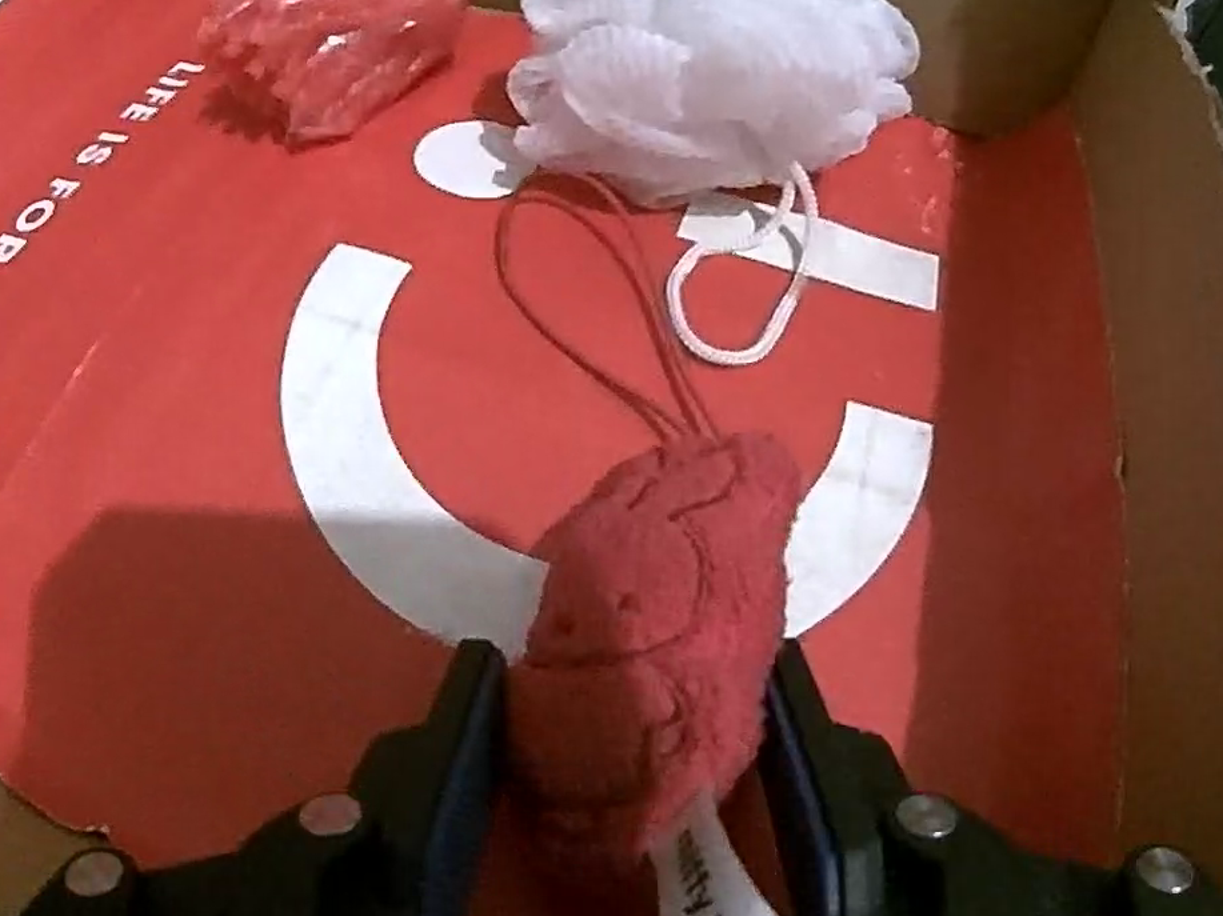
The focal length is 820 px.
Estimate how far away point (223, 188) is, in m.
0.184
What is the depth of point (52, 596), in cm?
12.4
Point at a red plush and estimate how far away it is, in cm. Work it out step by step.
Pixel: (660, 626)
Edges: (532, 621), (770, 670)
Size in pixels = √((770 - 532)² + (670 - 621)²) = 243 px
Actual size ≈ 3.3 cm
Depth = focal length · actual size / size in pixels = 820 · 3.3 / 243 = 11.1 cm
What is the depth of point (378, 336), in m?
0.162
